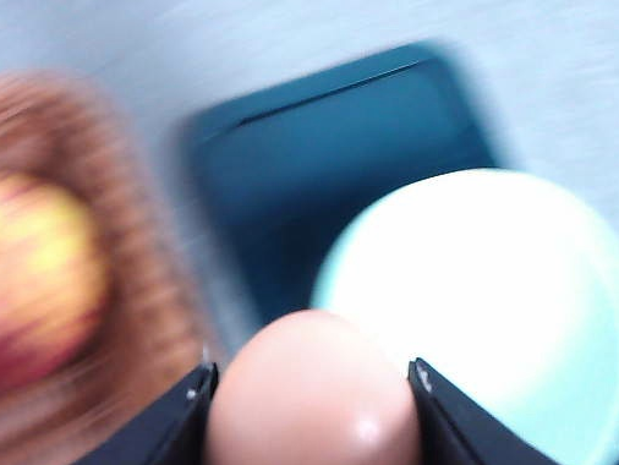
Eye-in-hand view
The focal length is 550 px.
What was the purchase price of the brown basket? The price of the basket cannot be determined from the photo.
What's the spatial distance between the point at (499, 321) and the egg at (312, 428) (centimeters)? 20.9
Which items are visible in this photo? The photo shows a brown basket, a red and yellow fruit, a dark blue rectangular object, a pale round dish, and a smooth pinkish object near the gripper.
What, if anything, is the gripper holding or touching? The gripper appears to be holding a smooth, rounded, pinkish object between its dark fingers.
